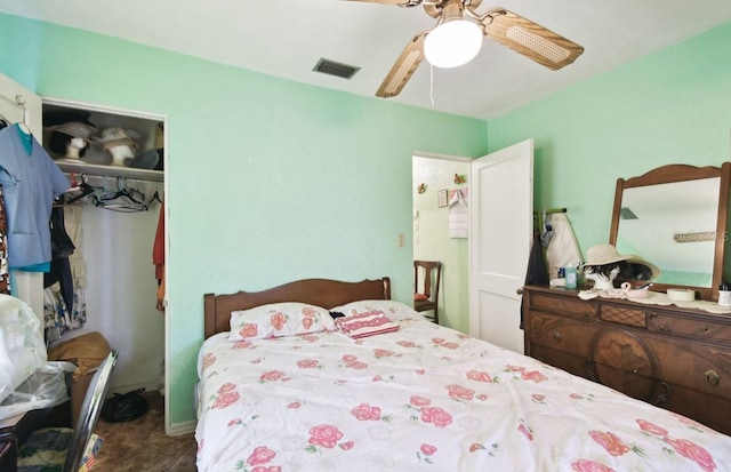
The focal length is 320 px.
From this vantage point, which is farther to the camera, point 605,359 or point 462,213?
point 462,213

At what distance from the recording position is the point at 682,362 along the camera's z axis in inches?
66.9

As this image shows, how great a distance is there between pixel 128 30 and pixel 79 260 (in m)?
1.74

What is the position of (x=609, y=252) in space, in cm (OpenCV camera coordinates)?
(165, 11, 220)

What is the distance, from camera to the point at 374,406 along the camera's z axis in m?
1.22

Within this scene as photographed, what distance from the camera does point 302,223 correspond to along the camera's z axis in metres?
2.54

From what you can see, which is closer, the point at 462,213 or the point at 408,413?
the point at 408,413

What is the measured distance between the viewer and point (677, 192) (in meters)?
2.05

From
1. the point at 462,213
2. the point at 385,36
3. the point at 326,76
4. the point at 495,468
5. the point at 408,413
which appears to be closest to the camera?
the point at 495,468

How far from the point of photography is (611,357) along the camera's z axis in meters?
1.99

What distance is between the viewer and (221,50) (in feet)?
6.98

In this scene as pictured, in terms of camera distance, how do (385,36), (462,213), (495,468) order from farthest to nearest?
(462,213) > (385,36) > (495,468)

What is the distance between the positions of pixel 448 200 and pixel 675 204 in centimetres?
216

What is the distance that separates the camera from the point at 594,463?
2.89 ft

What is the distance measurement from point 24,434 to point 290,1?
2.12m

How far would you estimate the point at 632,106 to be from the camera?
2.26 metres

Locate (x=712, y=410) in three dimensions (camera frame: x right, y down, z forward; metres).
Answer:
(1.72, 0.87, 1.61)

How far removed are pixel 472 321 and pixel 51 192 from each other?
339cm

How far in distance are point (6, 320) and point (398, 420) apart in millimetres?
1364

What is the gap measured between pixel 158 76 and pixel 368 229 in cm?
183

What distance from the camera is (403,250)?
9.68ft

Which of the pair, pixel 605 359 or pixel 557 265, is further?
pixel 557 265

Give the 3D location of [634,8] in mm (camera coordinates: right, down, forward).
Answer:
(1449, -1224, 1743)
